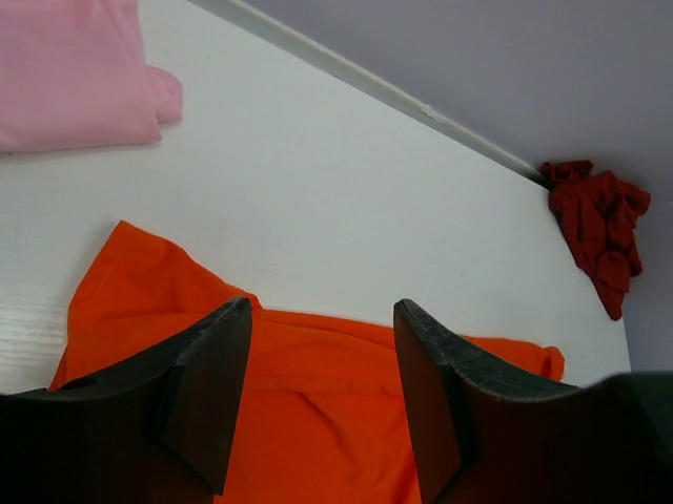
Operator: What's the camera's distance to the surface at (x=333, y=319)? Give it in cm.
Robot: 39.1 cm
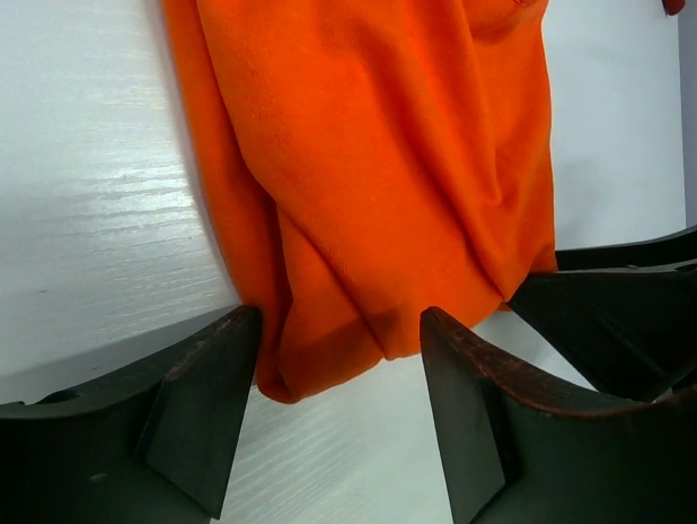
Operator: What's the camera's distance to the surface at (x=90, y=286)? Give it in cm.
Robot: 11.9 cm
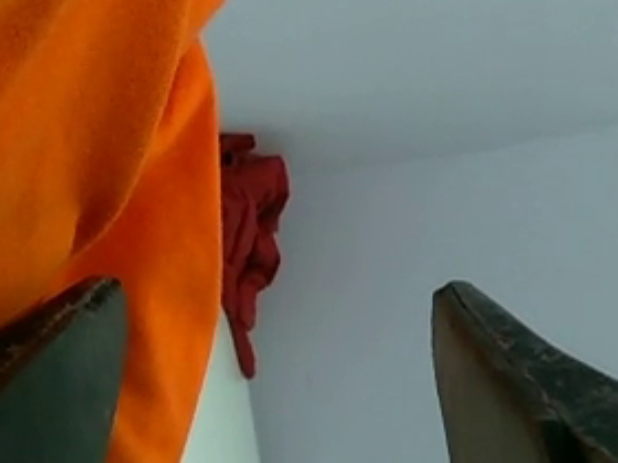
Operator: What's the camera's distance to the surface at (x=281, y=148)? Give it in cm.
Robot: 94.8 cm
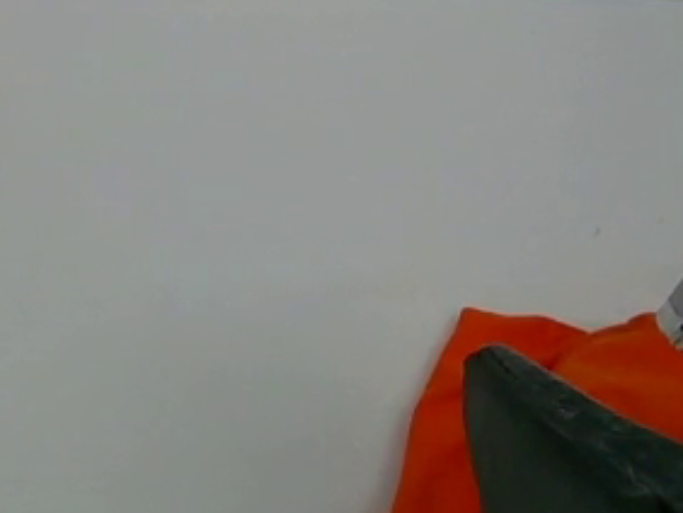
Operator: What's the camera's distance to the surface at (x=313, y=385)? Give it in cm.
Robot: 45.2 cm
